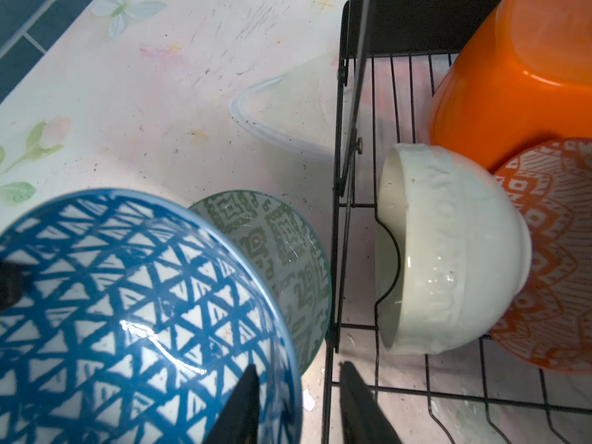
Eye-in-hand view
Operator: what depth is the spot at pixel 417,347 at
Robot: Roughly 11.5 centimeters
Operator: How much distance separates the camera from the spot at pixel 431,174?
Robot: Roughly 11.0 centimeters
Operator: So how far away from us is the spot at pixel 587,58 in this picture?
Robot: Roughly 13.3 centimeters
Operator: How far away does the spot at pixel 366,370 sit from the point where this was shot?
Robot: Roughly 19.2 centimeters
